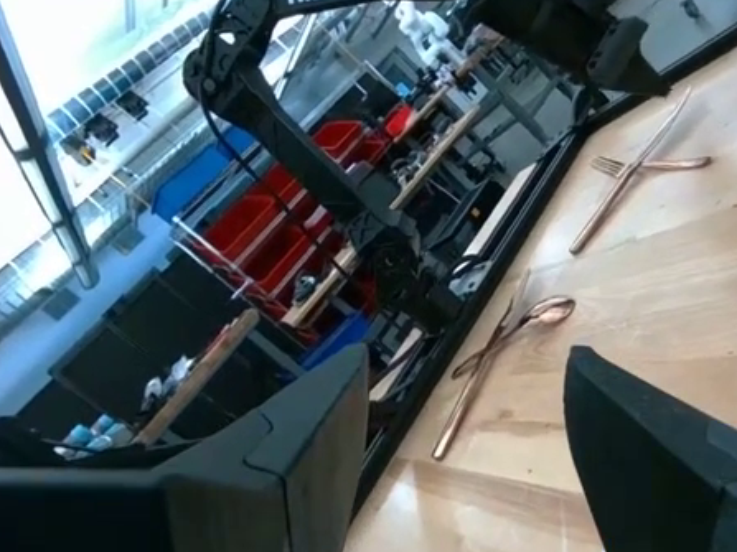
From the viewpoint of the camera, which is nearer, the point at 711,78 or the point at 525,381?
the point at 525,381

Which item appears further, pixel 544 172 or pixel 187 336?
pixel 187 336

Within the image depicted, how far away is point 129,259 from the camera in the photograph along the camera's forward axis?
4.32m

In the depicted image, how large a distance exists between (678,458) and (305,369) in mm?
2754

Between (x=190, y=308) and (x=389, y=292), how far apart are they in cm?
387.2

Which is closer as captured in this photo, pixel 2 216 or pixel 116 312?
pixel 2 216

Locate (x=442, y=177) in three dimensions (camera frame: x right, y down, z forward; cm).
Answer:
(47.9, -63.3, 338.4)

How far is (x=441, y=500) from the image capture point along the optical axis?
41.9cm

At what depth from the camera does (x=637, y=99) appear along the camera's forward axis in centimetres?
66.8

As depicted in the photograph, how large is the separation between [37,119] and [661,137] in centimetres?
276.5

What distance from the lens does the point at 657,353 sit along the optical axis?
1.082ft

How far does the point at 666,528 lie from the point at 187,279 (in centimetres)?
443.3

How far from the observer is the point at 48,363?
13.385ft

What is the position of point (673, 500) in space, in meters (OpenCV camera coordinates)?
(0.039, 0.029, 0.064)

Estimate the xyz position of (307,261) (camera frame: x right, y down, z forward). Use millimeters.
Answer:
(-384, -96, 3477)

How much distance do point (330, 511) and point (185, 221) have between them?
3.62 metres

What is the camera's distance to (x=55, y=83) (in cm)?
357.7

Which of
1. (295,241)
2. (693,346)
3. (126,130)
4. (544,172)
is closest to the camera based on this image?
(693,346)

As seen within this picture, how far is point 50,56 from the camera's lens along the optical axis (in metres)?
3.47

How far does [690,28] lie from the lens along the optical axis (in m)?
3.27

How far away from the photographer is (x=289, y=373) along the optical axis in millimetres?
2718

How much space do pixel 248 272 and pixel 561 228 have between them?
3.03 metres

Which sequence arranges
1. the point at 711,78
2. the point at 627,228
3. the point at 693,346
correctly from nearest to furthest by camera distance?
the point at 693,346
the point at 627,228
the point at 711,78
